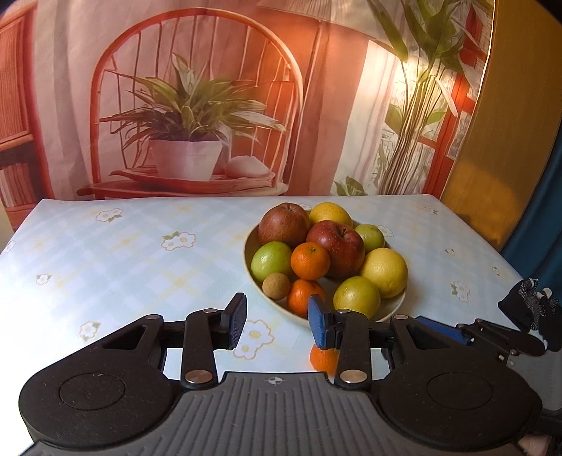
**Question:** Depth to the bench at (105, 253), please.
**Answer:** 285 mm

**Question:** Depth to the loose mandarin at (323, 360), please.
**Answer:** 197 mm

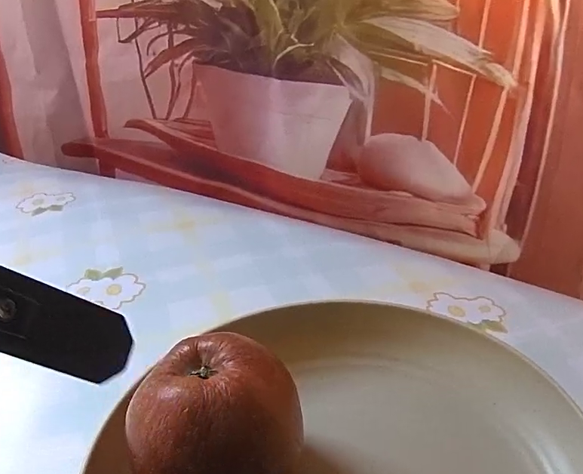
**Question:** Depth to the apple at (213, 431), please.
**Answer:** 159 mm

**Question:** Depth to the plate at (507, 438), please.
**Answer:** 209 mm

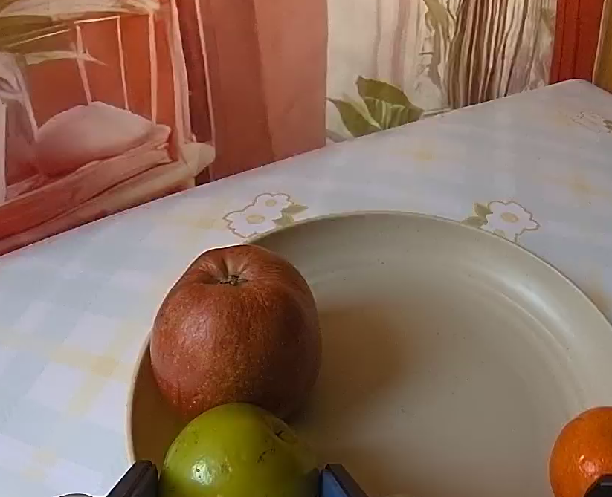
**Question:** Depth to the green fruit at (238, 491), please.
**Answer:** 132 mm

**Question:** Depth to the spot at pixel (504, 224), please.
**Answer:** 306 mm

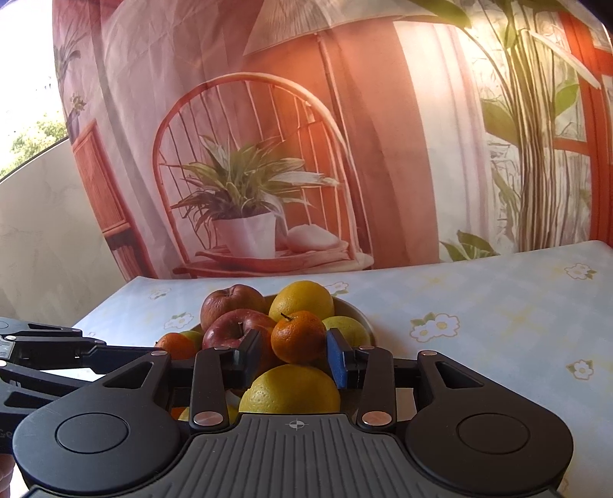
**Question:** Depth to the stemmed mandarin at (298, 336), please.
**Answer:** 164 mm

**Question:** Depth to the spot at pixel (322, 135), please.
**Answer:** 379 mm

